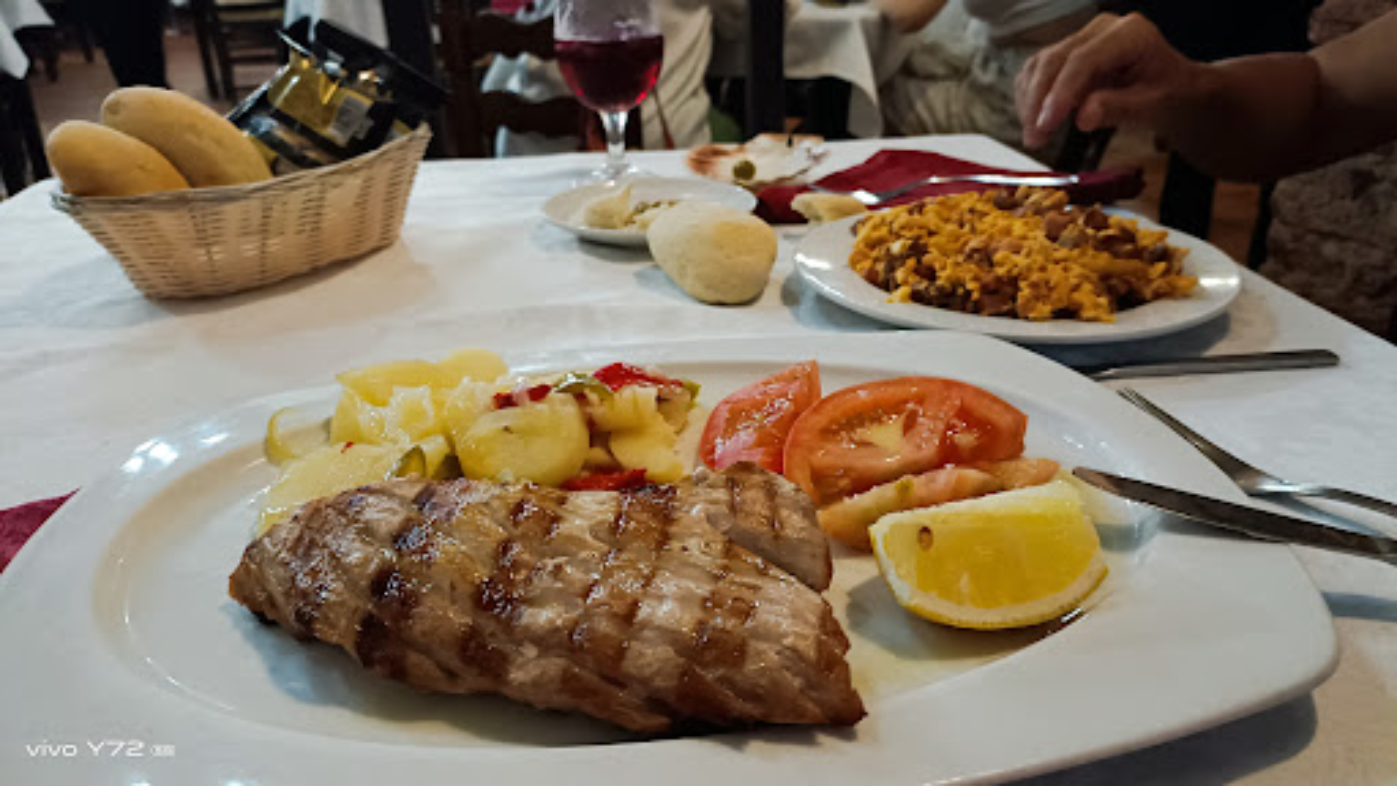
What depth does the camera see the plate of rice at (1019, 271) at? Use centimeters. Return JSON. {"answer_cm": 63.8}
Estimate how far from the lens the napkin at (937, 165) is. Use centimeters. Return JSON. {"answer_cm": 91.2}
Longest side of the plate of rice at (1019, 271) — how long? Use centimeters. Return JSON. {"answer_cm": 23.7}
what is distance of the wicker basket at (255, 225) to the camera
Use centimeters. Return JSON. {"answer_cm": 69.2}
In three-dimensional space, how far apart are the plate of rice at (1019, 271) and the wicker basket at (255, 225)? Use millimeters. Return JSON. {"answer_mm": 421}
